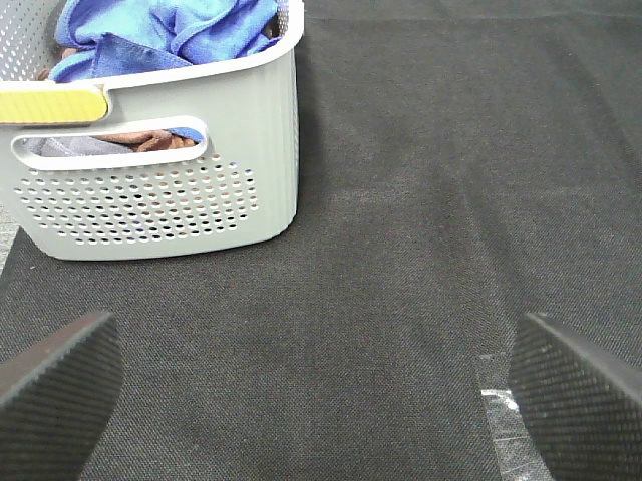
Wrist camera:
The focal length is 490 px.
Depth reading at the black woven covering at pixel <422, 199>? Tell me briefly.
In camera coordinates, the black woven covering at pixel <422, 199> has a depth of 47.9 cm.
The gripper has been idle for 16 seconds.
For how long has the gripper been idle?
The gripper has been idle for 16 seconds.
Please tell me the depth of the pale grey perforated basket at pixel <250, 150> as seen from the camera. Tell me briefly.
The pale grey perforated basket at pixel <250, 150> appears at a camera distance of 35.1 cm.
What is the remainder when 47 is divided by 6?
The remainder is 5.
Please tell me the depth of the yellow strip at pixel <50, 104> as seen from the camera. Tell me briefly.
Along the camera's viewing axis, the yellow strip at pixel <50, 104> is 28.4 cm out.
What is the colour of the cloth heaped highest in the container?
Blue
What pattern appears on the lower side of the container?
Rows of small holes
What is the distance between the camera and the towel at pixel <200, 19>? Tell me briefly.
The estimated depth of the towel at pixel <200, 19> from the camera is 49.8 cm.
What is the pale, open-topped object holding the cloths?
A plastic laundry basket
